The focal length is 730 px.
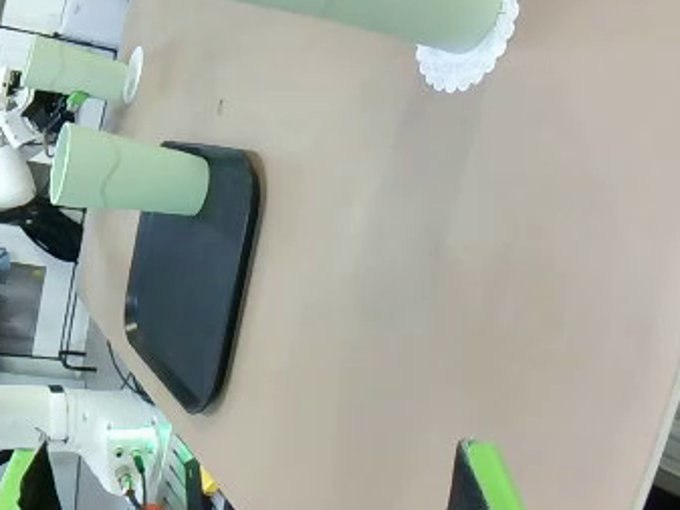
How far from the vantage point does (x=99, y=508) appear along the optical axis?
3.976 metres

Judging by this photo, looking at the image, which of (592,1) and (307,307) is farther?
(307,307)

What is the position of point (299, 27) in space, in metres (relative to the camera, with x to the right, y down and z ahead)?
(-0.033, -0.207, 0.644)

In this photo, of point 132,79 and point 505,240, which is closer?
point 505,240

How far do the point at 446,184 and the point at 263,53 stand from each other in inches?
13.06

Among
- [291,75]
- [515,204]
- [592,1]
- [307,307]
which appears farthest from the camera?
[291,75]

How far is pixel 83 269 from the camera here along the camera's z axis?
4.105 feet

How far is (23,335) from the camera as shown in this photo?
14.646ft

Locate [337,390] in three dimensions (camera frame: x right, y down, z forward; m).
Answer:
(0.000, 0.095, 0.510)

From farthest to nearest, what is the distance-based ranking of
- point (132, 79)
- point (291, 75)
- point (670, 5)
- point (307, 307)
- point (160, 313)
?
1. point (132, 79)
2. point (160, 313)
3. point (291, 75)
4. point (307, 307)
5. point (670, 5)

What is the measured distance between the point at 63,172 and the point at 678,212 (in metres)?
0.569

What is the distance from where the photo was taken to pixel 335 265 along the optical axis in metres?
0.538

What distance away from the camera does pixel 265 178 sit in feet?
2.169

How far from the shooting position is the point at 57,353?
15.055ft

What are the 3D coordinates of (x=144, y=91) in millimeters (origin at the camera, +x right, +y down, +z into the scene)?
(-295, -252, 1074)

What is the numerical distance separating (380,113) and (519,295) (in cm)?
19.3

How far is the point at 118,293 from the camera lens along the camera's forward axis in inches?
40.75

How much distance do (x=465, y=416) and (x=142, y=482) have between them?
0.886 m

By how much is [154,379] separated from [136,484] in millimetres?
401

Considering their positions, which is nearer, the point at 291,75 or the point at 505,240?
the point at 505,240

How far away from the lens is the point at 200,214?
2.536ft

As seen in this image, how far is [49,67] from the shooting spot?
41.75 inches

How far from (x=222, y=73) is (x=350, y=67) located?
0.909ft
